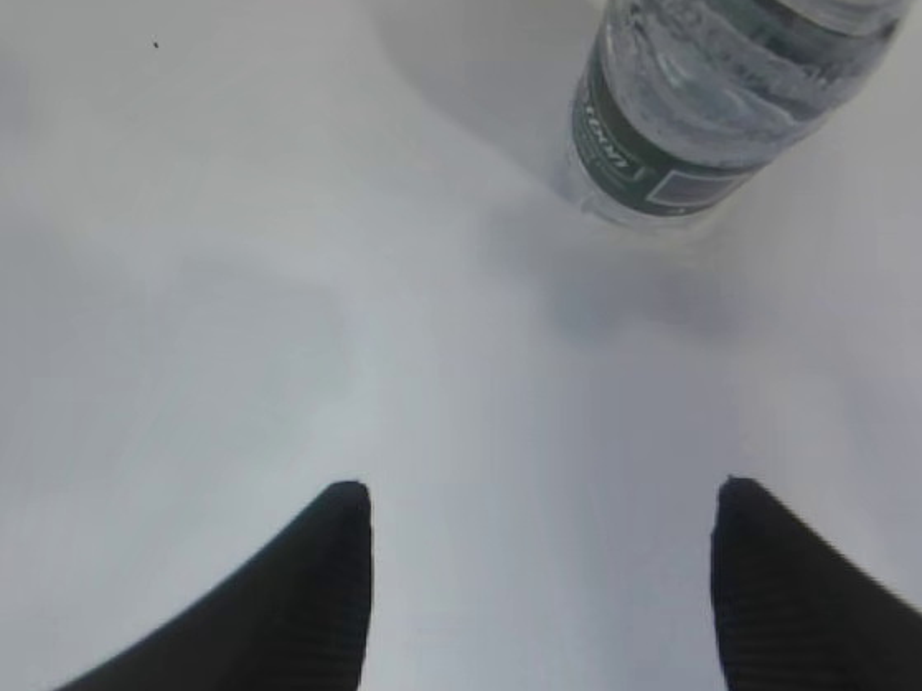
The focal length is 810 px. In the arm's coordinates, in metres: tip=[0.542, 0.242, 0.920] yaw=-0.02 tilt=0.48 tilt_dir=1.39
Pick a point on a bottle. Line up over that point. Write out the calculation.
Bottle: at (723, 55)
Where the gripper would land: (500, 469)
Error right in the picture ~ 0.035 m
Error up in the picture ~ 0.087 m
Picture right, in the arm's axes = (cos(yaw), sin(yaw)) = (cos(-0.02), sin(-0.02)) = (1.000, -0.020)
Picture up, in the arm's axes = (-sin(yaw), cos(yaw)) = (0.020, 1.000)
Move = error right * picture right + error up * picture up = 0.035 * (1.000, -0.020) + 0.087 * (0.020, 1.000) = (0.037, 0.086) m
New position = tip + move = (0.542, 0.242) + (0.037, 0.086) = (0.579, 0.328) m
Distance to move = sqrt(0.037**2 + 0.086**2) = 0.094 m
Lined up before the move (within 0.02 m)? 0.094 >= 0.02, so no
